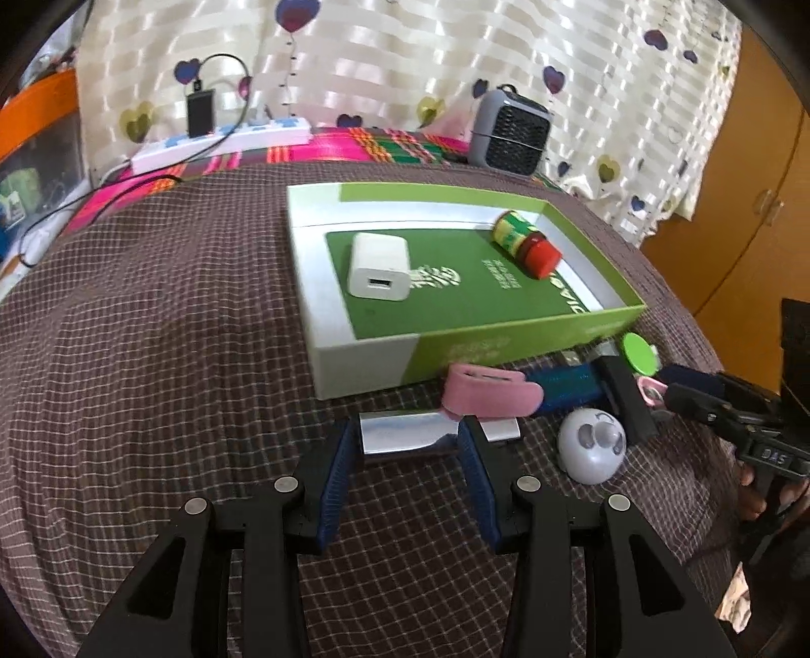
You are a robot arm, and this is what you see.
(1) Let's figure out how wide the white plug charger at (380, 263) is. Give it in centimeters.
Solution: 3
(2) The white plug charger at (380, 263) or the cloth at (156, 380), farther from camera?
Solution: white plug charger
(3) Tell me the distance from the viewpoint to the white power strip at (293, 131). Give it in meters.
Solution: 0.32
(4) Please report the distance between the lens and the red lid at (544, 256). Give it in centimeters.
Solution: 21
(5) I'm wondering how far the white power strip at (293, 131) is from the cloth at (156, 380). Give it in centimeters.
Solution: 36
